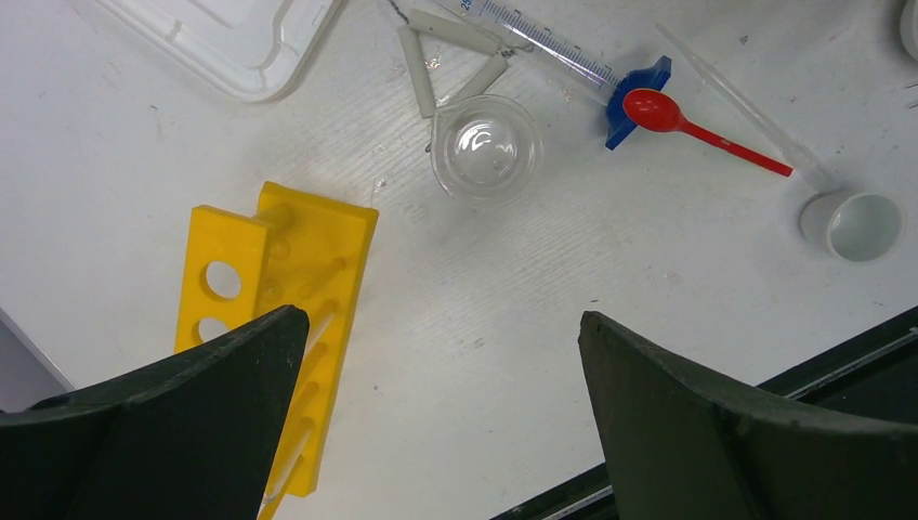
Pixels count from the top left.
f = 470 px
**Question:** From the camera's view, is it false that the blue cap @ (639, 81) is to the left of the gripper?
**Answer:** yes

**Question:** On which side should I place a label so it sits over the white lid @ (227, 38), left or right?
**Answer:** left

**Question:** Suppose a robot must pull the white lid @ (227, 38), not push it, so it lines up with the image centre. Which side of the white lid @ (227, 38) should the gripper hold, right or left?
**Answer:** right

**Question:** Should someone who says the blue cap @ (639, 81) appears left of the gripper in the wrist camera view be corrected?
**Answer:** yes

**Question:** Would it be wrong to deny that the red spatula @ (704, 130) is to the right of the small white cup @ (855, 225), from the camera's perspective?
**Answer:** no

